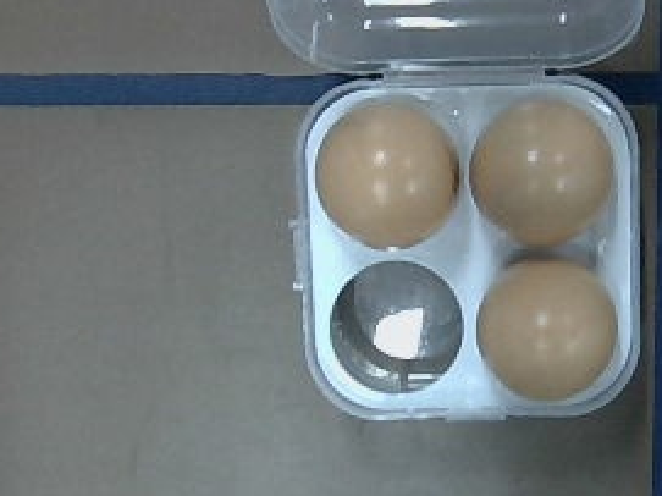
> Can you estimate how far pixel 550,463 is from the tray seen at 340,399, in millimeters?
roughly 80 millimetres
> 200 millimetres — is pixel 599,30 closer than that to the camera? Reply YES or NO.
NO
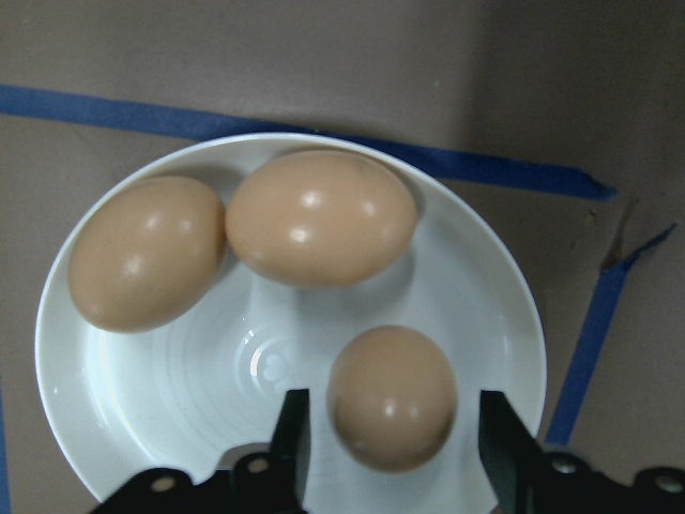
> Can you estimate how far pixel 407,389 is from the white plate seen at 215,375, in millimeters?
roughly 85 millimetres
> 100 millimetres — is the white plate seen at 215,375 closer than that to the camera? Reply YES or NO.
NO
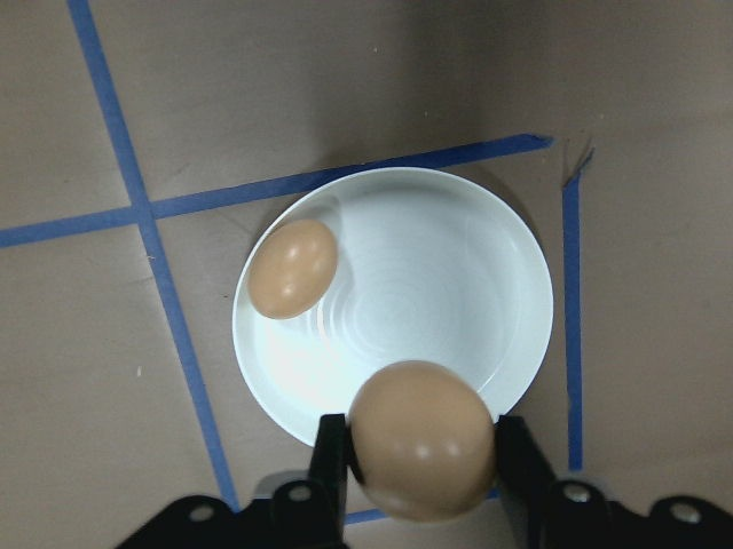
> Can you estimate how far pixel 211,168 is from pixel 289,50, in millimeters?
roughly 69 millimetres
> 100 millimetres — is pixel 211,168 closer than that to the camera? Reply YES or NO.
NO
